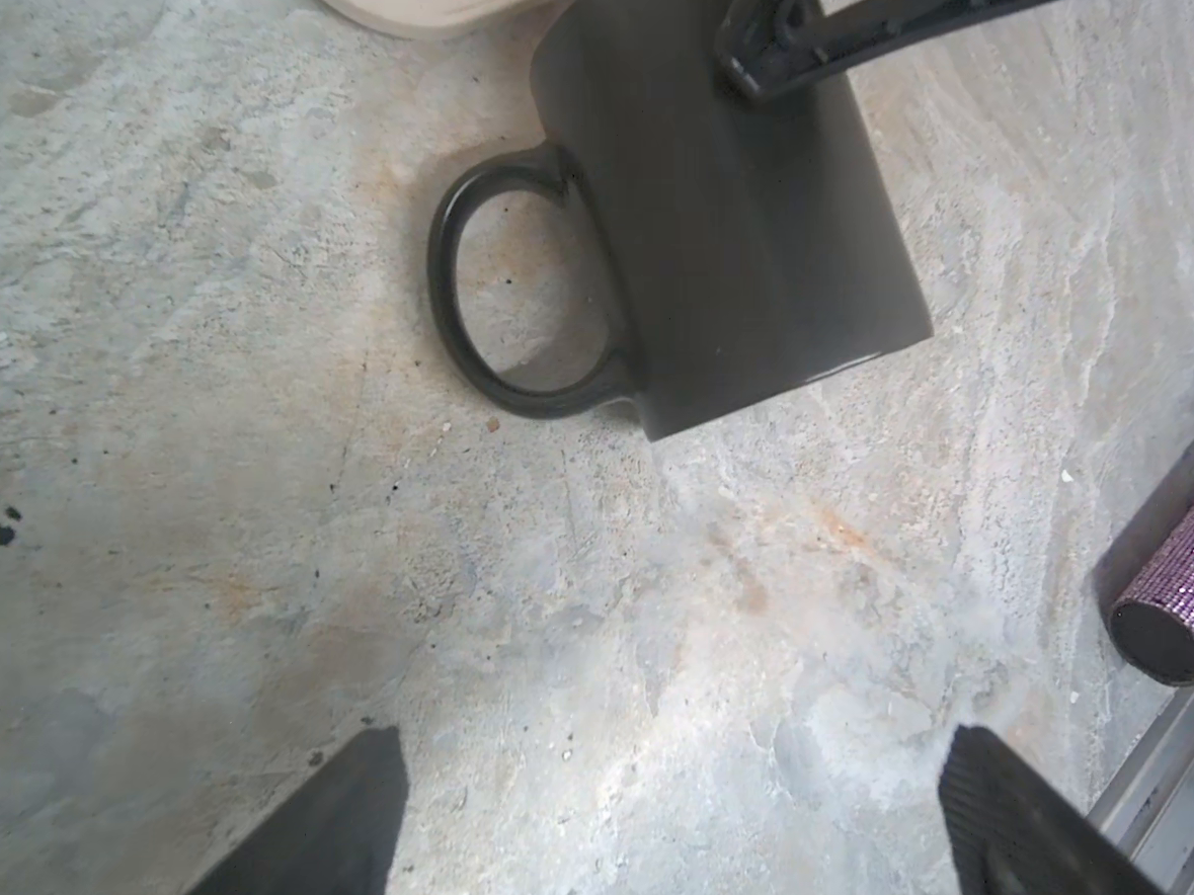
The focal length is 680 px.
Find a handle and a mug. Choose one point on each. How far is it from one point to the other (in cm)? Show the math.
Handle: at (522, 170), depth ≈ 18.4 cm
Mug: at (738, 204), depth ≈ 15.8 cm
Gap in the image plane ≈ 5.8 cm
Depth gap = 18.4 - 15.8 = 2.6 cm
Straight-line distance = √(gap in the image plane² + depth gap²) = √(5.8² + 2.6²) = 6.4 cm
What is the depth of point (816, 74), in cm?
15.4
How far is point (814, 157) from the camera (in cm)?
16.3
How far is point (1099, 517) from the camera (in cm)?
29.5
